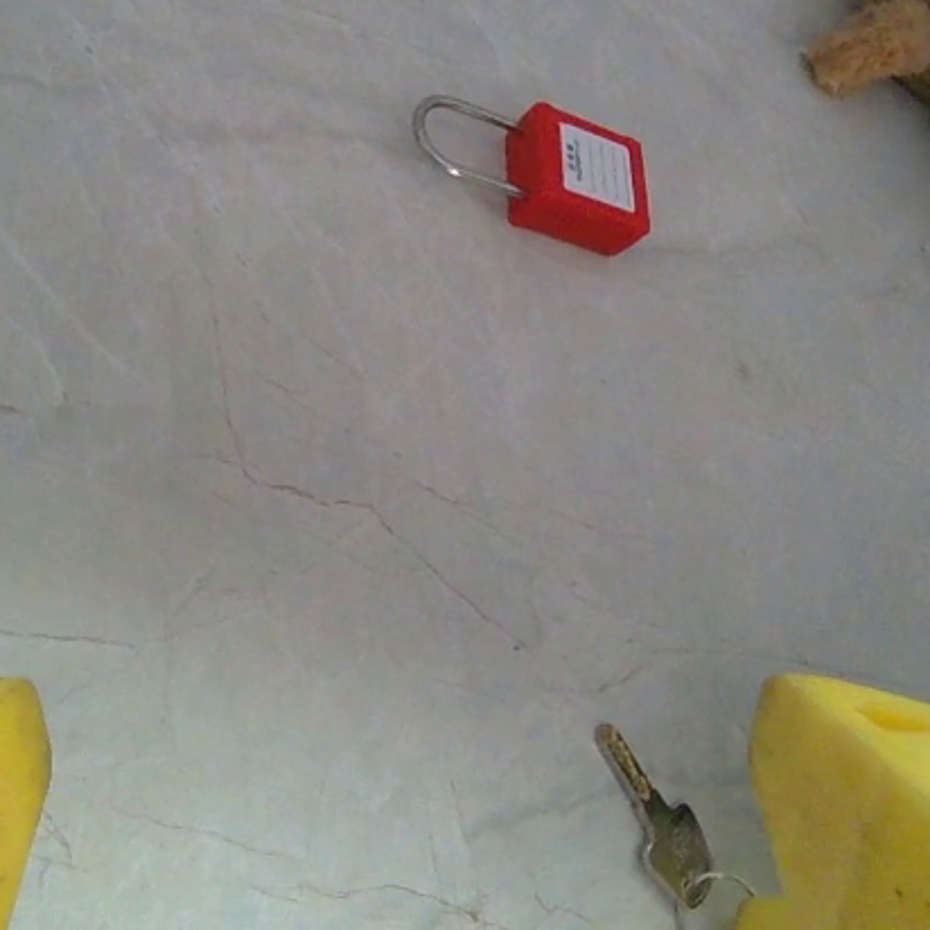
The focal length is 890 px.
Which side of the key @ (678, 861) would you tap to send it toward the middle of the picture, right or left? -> right
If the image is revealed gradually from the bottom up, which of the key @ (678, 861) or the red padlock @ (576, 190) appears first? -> the key
